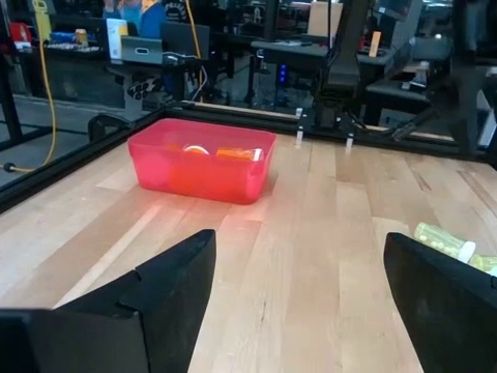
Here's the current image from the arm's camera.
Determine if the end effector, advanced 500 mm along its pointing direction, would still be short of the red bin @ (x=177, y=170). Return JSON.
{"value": false}
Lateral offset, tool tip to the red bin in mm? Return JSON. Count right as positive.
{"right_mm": -131}
